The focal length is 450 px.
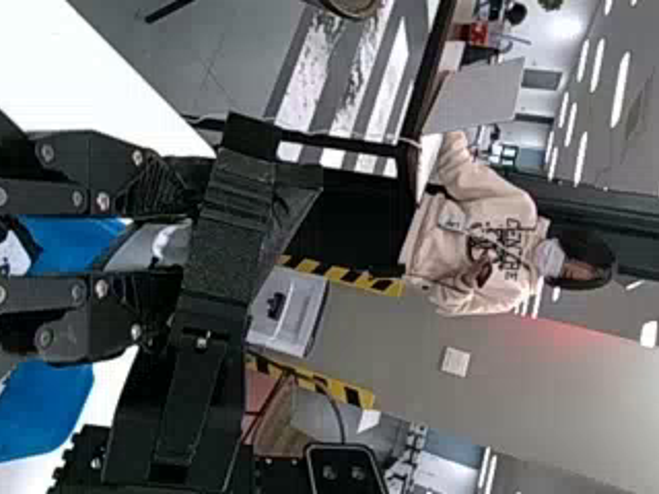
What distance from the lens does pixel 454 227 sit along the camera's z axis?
159.9 centimetres

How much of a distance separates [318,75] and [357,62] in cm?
75.0

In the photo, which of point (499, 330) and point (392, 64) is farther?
point (392, 64)

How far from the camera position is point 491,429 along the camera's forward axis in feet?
7.16

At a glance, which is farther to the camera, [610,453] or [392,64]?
[392,64]

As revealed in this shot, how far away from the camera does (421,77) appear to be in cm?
129.1

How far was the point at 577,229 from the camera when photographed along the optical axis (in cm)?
160.4

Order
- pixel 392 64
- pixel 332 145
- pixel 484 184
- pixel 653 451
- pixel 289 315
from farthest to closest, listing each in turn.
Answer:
pixel 392 64 > pixel 289 315 > pixel 653 451 > pixel 484 184 > pixel 332 145

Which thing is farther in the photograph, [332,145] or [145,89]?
[332,145]

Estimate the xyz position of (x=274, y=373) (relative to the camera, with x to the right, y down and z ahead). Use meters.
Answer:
(-0.316, 0.739, 2.599)

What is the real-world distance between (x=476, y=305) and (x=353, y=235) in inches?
22.20

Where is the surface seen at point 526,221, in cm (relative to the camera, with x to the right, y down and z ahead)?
(70.7, -9.3, 159.1)

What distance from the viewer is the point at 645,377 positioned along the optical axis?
2034 millimetres

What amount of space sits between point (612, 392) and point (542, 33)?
8.55 meters

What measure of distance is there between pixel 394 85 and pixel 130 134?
4.29 m

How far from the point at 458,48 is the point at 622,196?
32.90 inches

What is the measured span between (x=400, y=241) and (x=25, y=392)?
1.47m

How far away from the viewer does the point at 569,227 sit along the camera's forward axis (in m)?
1.62

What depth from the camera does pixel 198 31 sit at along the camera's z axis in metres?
1.73

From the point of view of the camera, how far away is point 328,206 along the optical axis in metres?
1.85

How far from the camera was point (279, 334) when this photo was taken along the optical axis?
8.275ft

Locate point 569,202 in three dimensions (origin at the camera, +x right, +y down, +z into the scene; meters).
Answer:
(0.904, -0.167, 1.663)

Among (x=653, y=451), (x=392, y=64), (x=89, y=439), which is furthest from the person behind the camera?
(x=392, y=64)
